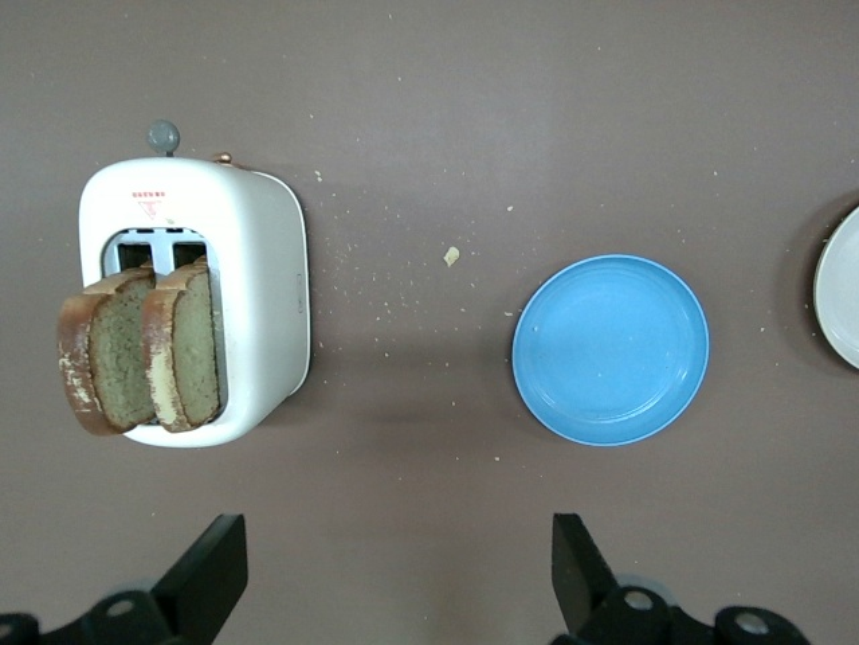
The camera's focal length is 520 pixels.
To be in the horizontal centre of the wrist-camera image, the blue plate at 612,339 would need to be nudged to the left.
The photo shows the blue plate at 612,339, relative to the slice, on the right.
the blue plate at 612,339 is the destination; in depth from the camera, the slice goes farther
